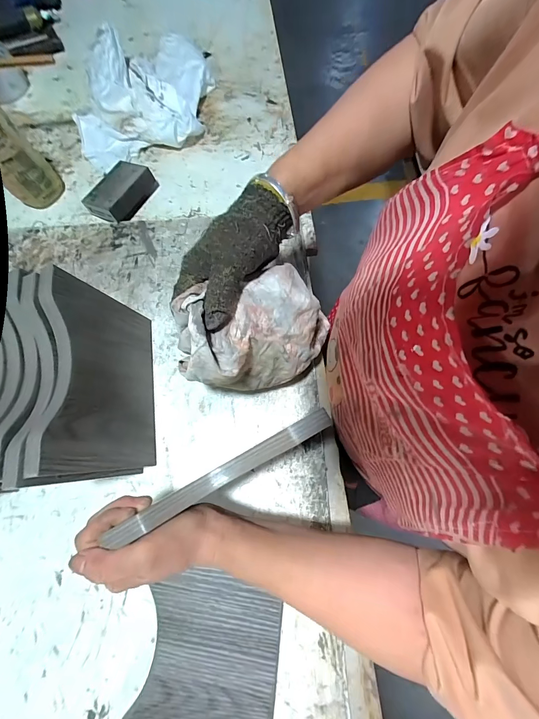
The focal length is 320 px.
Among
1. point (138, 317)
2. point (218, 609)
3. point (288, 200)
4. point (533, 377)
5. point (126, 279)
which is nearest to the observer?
point (533, 377)

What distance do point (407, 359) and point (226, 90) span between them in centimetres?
70.3

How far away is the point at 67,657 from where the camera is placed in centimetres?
32.8

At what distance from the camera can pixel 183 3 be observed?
76.7cm

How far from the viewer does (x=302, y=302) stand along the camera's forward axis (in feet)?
1.000

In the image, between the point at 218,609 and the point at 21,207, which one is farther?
the point at 21,207

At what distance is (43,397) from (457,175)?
0.344 meters

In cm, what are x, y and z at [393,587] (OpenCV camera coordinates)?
(9.2, 16.8, 23.4)

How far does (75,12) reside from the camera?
2.642 feet

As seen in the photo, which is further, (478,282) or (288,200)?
(288,200)

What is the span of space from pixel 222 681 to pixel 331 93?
2.411 metres

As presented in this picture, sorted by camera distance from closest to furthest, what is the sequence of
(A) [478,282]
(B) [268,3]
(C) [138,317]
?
(A) [478,282] → (C) [138,317] → (B) [268,3]

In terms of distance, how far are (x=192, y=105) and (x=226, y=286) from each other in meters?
0.519

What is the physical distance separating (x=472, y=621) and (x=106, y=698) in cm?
36.2

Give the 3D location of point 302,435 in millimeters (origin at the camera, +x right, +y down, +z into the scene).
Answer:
(26, 60, 250)

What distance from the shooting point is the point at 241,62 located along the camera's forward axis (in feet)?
2.120

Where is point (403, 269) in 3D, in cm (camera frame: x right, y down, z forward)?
(7.4, -5.0, 17.5)

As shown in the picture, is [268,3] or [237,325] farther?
[268,3]

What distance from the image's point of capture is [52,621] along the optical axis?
33.7 centimetres

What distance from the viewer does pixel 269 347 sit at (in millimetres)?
309

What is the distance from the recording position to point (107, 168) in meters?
0.554

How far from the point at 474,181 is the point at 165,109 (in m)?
0.596

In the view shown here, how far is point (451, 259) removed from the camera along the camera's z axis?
0.142 metres
